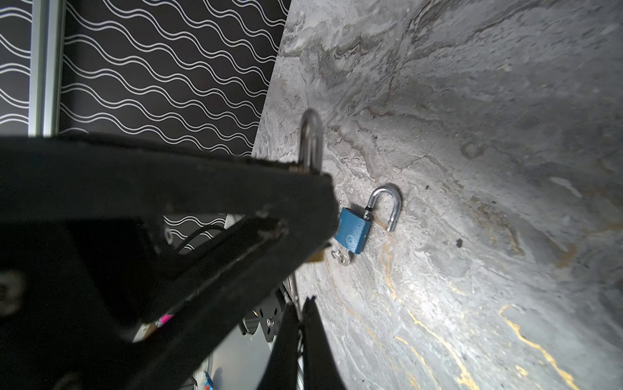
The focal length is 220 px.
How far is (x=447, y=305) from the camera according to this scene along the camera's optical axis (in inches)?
6.17

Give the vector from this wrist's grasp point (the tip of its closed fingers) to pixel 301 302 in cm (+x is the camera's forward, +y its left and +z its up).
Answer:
(20.4, -0.3, -9.5)

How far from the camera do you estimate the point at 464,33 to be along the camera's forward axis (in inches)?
6.81

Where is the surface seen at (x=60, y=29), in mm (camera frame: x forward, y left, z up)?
(375, 416, 259)

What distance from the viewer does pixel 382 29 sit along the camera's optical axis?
247 mm

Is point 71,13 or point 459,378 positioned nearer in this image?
point 459,378

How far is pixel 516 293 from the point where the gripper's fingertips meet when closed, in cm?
13.4

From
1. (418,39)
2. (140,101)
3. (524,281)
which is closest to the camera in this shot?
(524,281)

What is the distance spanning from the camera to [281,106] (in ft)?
1.465

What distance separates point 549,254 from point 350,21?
12.36 inches

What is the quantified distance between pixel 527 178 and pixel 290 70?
40.9 centimetres

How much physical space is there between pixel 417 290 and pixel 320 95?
274 millimetres

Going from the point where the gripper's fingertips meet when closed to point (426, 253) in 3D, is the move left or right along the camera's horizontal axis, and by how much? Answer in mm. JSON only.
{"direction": "right", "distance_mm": 102}

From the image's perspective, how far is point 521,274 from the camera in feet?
0.420

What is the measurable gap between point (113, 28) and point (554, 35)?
24.50 inches

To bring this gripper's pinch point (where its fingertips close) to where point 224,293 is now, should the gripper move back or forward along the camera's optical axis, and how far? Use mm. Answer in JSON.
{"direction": "back", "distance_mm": 44}

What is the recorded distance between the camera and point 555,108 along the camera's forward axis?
0.414 feet

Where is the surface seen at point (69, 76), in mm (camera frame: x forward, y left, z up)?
(411, 437, 201)

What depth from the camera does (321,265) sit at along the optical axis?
0.278 m

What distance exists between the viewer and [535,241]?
0.126 m

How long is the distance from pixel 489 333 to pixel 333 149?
218mm

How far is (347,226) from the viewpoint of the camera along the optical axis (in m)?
0.231

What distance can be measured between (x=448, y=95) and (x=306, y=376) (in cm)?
20.5

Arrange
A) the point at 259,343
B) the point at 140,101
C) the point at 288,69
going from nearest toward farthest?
the point at 259,343 < the point at 288,69 < the point at 140,101

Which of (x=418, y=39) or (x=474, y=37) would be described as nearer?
(x=474, y=37)

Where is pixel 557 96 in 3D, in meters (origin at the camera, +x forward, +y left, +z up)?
(0.126, -0.149, 0.050)

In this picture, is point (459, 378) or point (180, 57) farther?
point (180, 57)
